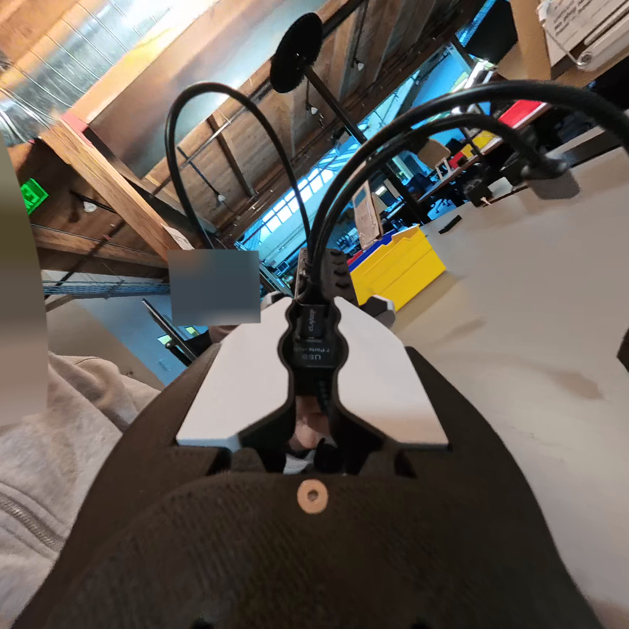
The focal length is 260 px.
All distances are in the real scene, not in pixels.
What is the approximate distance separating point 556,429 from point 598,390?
1.37 inches

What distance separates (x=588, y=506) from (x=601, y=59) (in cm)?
39.8

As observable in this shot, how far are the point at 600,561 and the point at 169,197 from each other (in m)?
4.810

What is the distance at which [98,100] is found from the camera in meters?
1.937

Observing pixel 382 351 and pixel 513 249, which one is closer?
pixel 382 351

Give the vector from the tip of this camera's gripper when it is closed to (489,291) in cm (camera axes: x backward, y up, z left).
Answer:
(-19.4, 2.3, -22.6)

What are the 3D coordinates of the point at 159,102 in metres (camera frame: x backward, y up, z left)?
(-2.082, 1.671, 1.226)

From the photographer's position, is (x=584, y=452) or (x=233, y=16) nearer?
(x=584, y=452)

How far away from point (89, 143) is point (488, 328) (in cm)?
279.7

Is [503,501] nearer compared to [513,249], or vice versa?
[503,501]

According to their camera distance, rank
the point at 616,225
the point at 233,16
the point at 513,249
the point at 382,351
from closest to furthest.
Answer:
1. the point at 382,351
2. the point at 616,225
3. the point at 513,249
4. the point at 233,16

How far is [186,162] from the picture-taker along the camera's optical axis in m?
3.409

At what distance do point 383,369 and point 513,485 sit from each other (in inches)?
1.58

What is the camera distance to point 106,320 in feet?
12.839

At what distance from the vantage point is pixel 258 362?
0.286ft

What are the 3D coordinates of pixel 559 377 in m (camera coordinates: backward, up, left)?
(-0.184, -0.044, -0.171)

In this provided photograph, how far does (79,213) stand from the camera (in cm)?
333.6

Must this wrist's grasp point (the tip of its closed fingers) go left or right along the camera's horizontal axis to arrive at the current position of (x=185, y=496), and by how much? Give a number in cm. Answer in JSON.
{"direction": "left", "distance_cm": 2.4}

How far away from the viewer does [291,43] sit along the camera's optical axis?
4.734ft

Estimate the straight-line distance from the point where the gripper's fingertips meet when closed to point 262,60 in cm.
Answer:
285.1

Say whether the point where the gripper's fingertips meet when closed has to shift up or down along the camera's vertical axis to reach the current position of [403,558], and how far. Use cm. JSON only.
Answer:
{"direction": "down", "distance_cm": 4.7}

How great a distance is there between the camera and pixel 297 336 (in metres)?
0.131

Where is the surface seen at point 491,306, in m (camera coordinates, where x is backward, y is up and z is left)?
(-0.310, 0.009, -0.209)

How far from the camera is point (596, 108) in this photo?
2.83 inches

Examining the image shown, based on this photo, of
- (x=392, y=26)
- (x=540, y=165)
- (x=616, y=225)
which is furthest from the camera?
(x=392, y=26)

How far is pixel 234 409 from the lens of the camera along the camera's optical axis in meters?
0.071

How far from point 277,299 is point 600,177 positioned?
498mm
